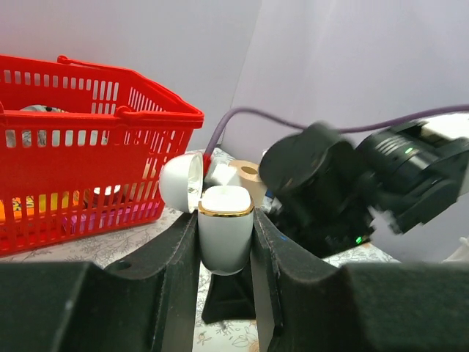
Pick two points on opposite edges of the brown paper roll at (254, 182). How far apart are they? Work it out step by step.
Physical span ≈ 10.8 cm
Opposite edges: (241, 160), (263, 198)
Apparent span = √((263 − 241)² + (198 − 160)²) = 44 px
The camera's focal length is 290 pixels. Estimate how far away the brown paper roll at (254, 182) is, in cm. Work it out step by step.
Depth = focal length × physical span / apparent span = 290 × 10.8 / 44 = 71.2 cm
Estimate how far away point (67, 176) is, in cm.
40.3
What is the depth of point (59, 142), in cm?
36.9
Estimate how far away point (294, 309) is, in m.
0.052
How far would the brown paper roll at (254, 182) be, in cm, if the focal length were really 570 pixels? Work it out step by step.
Depth = focal length × physical span / apparent span = 570 × 10.8 / 44 = 139.9 cm
